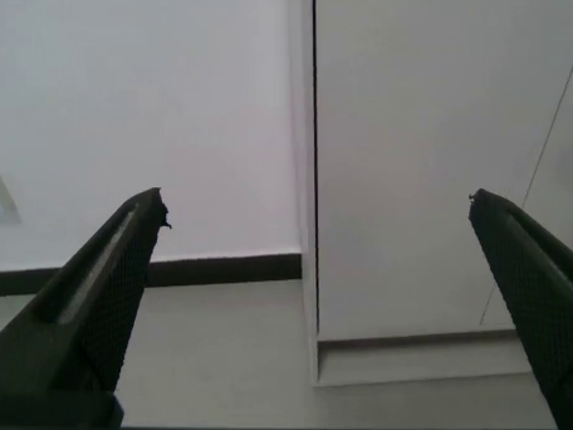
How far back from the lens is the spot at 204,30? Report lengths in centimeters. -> 54.4 cm.
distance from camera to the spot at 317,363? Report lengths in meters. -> 0.584 m.
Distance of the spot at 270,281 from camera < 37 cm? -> No.
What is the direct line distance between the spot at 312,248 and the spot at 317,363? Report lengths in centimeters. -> 22.8 cm.
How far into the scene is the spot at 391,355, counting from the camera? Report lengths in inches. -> 25.1 in.
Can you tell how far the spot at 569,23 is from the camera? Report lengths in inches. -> 12.8 in.
